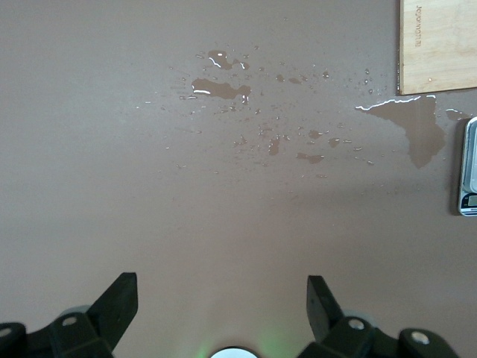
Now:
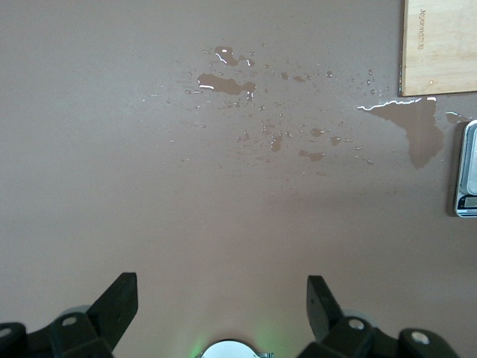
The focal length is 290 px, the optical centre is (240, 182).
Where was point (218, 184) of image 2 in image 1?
[216, 190]
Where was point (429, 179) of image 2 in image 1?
[431, 178]
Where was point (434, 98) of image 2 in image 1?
[433, 96]
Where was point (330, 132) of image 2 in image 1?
[328, 133]
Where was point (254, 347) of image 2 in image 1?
[258, 354]
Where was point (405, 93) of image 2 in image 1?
[403, 92]
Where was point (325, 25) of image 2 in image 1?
[319, 25]
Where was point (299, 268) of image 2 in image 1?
[301, 272]
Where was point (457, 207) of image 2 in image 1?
[460, 206]
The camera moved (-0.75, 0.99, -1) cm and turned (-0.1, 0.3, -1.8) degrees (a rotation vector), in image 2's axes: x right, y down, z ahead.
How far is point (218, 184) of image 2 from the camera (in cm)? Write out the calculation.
In image 1: (216, 190)
Lens distortion: small
Without the rotation = (216, 190) rotated by (0.1, -0.3, 1.8) degrees = (214, 189)
Disparity in y = 189 - 184 = 5 px, too small to triangulate
Depth ~ 62.8 cm
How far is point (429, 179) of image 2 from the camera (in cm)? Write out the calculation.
In image 1: (431, 178)
Lens distortion: small
Without the rotation = (431, 178) rotated by (0.1, -0.3, 1.8) degrees = (429, 183)
Disparity in y = 183 - 179 = 4 px, too small to triangulate
Depth ~ 61.5 cm
